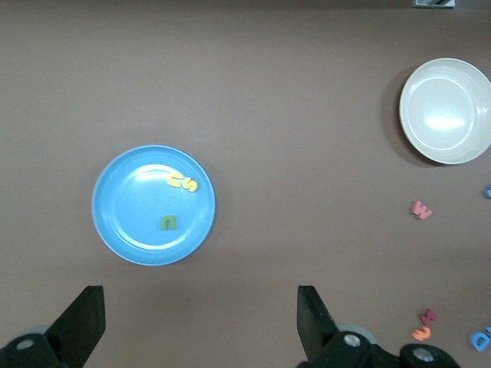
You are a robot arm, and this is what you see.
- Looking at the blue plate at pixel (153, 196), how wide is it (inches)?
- ~7.8 in
